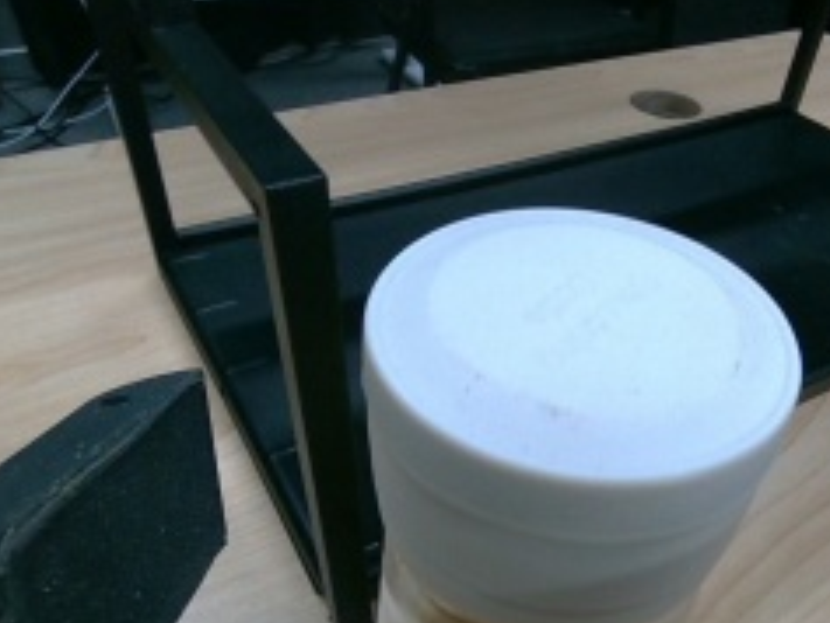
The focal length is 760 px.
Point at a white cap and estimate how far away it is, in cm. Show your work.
Location: (583, 372)
Edges: (369, 425), (782, 425)
Span in the image = 782 - 369 = 413 px
True span ≈ 4.9 cm
Depth = focal length · true span / span in the image = 760 · 4.9 / 413 = 9.0 cm
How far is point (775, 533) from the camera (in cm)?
24.8
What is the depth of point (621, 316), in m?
0.10
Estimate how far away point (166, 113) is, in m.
1.85
